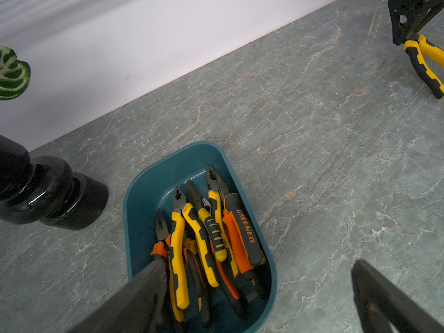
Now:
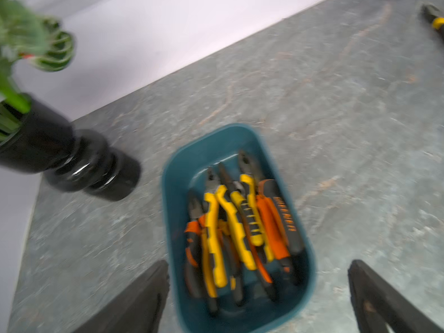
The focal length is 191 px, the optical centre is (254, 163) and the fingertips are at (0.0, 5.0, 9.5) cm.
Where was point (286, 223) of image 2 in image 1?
[247, 235]
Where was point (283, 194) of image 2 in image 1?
[246, 207]
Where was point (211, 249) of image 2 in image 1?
[174, 269]
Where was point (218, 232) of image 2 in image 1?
[184, 251]
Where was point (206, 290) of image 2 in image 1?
[173, 315]
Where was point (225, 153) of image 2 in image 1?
[194, 171]
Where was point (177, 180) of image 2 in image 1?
[142, 201]
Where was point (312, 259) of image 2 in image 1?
[274, 269]
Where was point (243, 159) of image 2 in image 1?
[211, 175]
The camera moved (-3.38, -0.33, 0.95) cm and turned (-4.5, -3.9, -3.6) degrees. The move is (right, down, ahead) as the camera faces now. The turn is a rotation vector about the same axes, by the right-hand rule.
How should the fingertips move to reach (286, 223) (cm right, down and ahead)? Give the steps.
In image 1: (247, 235)
Lens distortion: small
With the camera's turn undone = (247, 235) rotated by (4.5, 3.9, 3.6) degrees = (256, 218)
Disparity in x = 256 - 286 = -30 px
Pixels from centre = 256 - 254 = 2 px
Depth = (focal length * move right - pixels from centre * move ahead) / disparity = (191 * (-3.38) - 2 * 0.95) / (-30) = (-645.58 - 1.9) / (-30) = -647.48 / (-30) = 21.6 cm
Right of the camera ≈ 3.6 cm
Down from the camera ≈ 6.4 cm
From the fingertips = (right, down, depth) - fingertips = (3.6, 6.4, 21.6) - (0.0, 5.0, 9.5) = (3.6, 1.4, 12.1) cm
Is that point where the fingertips would close? no
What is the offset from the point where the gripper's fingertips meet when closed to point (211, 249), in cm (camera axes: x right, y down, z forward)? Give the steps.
In image 1: (174, 269)
Lens distortion: small
With the camera's turn undone = (174, 269) rotated by (4.5, 3.9, 3.6) degrees = (186, 243)
Disparity in x = 186 - 211 = -25 px
Pixels from centre = 186 - 254 = -68 px
Depth = (focal length * move right - pixels from centre * move ahead) / disparity = (191 * (-3.38) - (-68) * 0.95) / (-25) = (-645.58 - (-64.6)) / (-25) = -580.98 / (-25) = 23.2 cm
Right of the camera ≈ -5.3 cm
Down from the camera ≈ 9.8 cm
From the fingertips = (right, down, depth) - fingertips = (-5.3, 9.8, 23.2) - (0.0, 5.0, 9.5) = (-5.3, 4.8, 13.7) cm
Is that point where the fingertips would close? no
